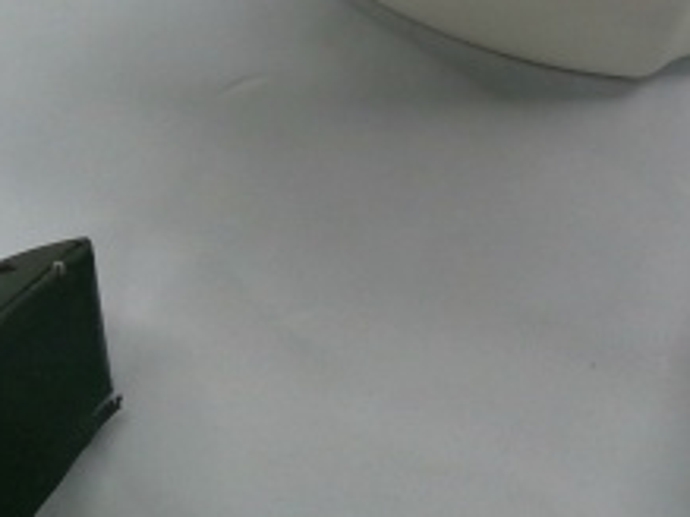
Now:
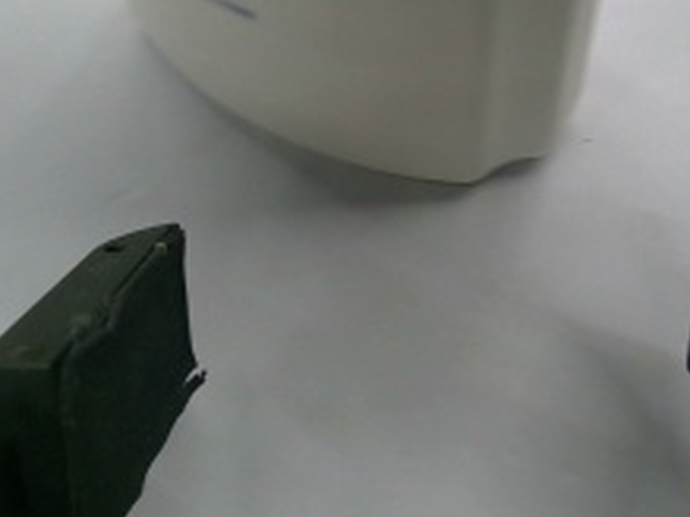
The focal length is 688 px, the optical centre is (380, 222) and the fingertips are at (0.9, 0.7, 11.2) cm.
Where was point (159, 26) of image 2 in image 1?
out of view
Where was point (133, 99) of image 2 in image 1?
out of view
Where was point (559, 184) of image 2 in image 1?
out of view
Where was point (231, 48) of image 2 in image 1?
out of view
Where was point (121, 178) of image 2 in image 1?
[232, 67]
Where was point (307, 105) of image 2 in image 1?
out of view
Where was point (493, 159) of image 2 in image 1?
[673, 52]
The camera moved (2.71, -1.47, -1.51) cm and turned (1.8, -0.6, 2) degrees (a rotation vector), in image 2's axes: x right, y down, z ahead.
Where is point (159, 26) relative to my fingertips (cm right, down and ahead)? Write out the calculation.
Match in image 1: out of view, so can't triangulate
Depth by eye ~ 13.9 cm
Right of the camera = (x - centre x) * depth / focal length = (159 - 380) * 13.9 / 688 = -4.5 cm
Down from the camera = (y - centre y) * depth / focal length = (26 - 222) * 13.9 / 688 = -4.0 cm
From the fingertips = (right, down, depth) - fingertips = (-4.5, -4.0, 13.9) - (0.9, 0.7, 11.2) = (-5.4, -4.7, 2.7) cm
Is that point where the fingertips would close? no
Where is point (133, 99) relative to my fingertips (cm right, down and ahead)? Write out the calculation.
Match in image 1: out of view, so can't triangulate
Depth by eye ~ 14.8 cm
Right of the camera = (x - centre x) * depth / focal length = (133 - 380) * 14.8 / 688 = -5.3 cm
Down from the camera = (y - centre y) * depth / focal length = (99 - 222) * 14.8 / 688 = -2.6 cm
From the fingertips = (right, down, depth) - fingertips = (-5.3, -2.6, 14.8) - (0.9, 0.7, 11.2) = (-6.2, -3.3, 3.6) cm
Is that point where the fingertips would close? no
